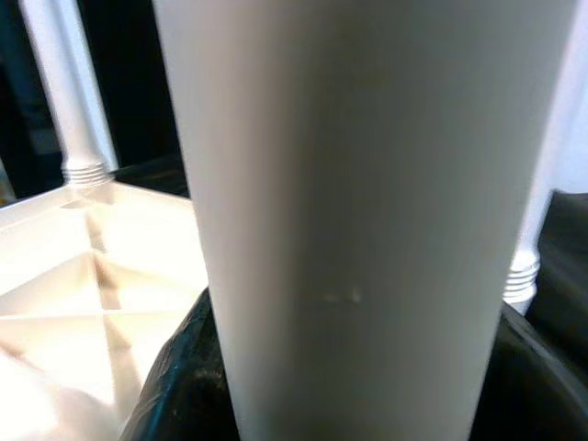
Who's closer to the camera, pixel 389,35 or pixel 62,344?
pixel 389,35
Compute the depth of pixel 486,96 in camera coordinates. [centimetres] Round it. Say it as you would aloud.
four centimetres
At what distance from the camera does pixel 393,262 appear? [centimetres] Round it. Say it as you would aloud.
five centimetres
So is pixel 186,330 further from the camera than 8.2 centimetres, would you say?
nope
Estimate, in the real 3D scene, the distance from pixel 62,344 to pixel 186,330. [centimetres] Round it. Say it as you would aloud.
twenty-one centimetres
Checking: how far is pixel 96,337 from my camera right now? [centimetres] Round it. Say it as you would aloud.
twenty-four centimetres
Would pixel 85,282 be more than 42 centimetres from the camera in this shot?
nope
